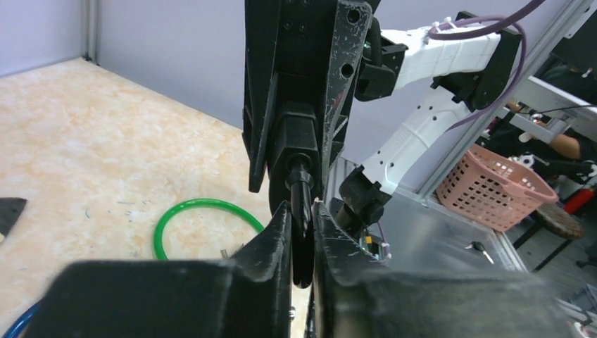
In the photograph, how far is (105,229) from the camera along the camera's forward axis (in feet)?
1.442

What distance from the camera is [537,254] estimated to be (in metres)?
2.301

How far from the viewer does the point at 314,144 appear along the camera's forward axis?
0.161 metres

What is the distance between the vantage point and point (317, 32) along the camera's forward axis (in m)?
0.201

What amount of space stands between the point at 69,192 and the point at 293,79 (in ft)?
1.455

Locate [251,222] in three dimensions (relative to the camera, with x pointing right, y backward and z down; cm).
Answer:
(-9.5, -55.9, 9.9)

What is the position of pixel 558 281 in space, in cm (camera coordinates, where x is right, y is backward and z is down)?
(201.9, -237.9, 88.8)

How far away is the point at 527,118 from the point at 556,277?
7.708ft

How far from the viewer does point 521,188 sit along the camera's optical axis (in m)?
0.808

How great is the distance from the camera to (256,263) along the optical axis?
0.077 metres

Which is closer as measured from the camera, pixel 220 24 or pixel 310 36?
pixel 310 36

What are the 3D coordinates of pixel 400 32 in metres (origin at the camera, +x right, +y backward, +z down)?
(0.117, -0.365, -0.165)

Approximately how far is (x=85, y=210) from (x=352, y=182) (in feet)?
1.417

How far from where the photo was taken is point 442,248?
74.0 centimetres

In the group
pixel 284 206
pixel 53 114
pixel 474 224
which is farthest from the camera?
pixel 474 224

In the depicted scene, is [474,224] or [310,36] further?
[474,224]

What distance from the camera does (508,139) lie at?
123.6 centimetres

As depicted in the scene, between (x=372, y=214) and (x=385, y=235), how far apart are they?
17.0cm

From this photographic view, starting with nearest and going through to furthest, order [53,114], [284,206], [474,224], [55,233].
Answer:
[284,206] → [55,233] → [53,114] → [474,224]

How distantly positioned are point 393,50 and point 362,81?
0.052 metres

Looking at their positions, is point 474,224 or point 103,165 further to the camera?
point 474,224

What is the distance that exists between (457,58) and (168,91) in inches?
29.64

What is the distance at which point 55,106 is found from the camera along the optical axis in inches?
23.48
